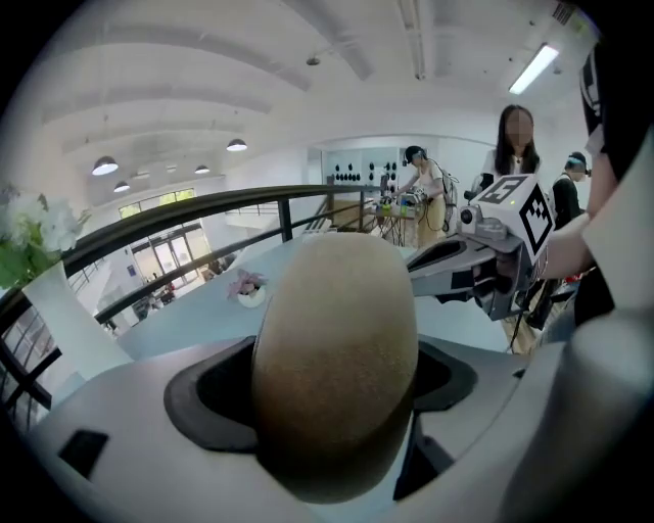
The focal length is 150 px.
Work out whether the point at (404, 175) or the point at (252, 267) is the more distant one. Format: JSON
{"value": "point at (404, 175)"}
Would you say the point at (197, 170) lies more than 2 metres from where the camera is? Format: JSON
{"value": true}
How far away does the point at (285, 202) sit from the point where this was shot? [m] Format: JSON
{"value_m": 0.81}
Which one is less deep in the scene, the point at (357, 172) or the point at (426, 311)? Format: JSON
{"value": "point at (426, 311)"}
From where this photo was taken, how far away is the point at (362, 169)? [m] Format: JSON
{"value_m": 4.66}
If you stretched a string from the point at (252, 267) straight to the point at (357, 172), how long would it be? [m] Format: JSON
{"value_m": 5.41}
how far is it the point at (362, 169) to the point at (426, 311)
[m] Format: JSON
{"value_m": 5.49}
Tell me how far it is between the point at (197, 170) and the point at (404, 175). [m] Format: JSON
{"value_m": 7.13}
